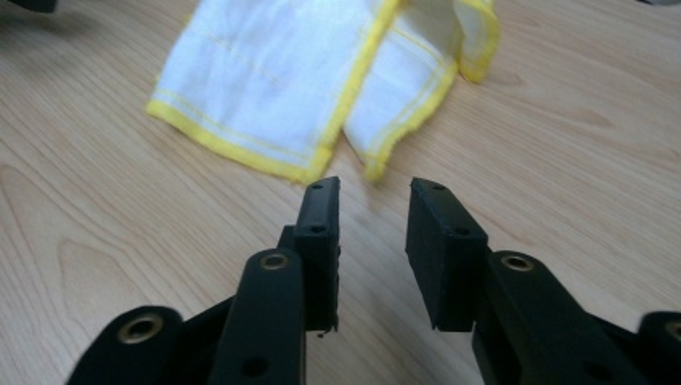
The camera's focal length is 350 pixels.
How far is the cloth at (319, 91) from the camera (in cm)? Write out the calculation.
Actual size ≈ 14.6 cm
Opposite edges: (154, 91), (447, 91)
Size in the image = 447 − 154 = 293 px
Depth = focal length × actual size / size in the image = 350 × 14.6 / 293 = 17.4 cm
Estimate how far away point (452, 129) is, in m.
0.181
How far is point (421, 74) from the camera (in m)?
0.191
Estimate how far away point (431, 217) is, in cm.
8.2
